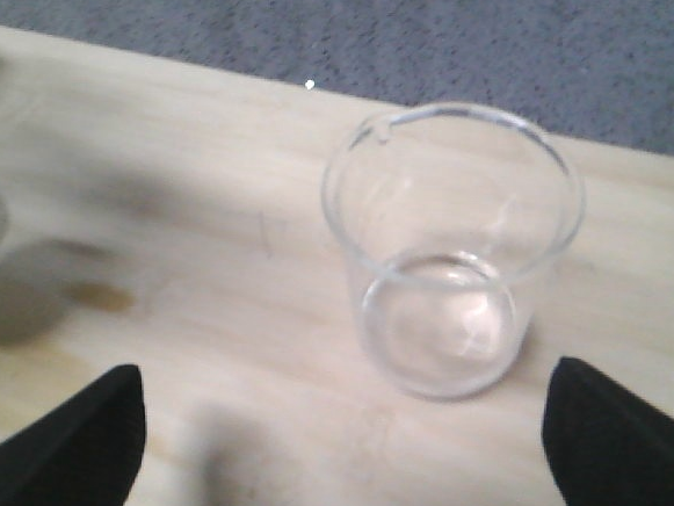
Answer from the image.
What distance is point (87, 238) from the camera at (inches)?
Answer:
Somewhere near 7.4 inches.
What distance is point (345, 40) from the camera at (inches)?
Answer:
Somewhere near 10.7 inches.
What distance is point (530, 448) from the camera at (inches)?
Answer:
Somewhere near 5.3 inches.
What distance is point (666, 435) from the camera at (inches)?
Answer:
Somewhere near 3.3 inches.
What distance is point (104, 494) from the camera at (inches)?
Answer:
Somewhere near 3.8 inches.
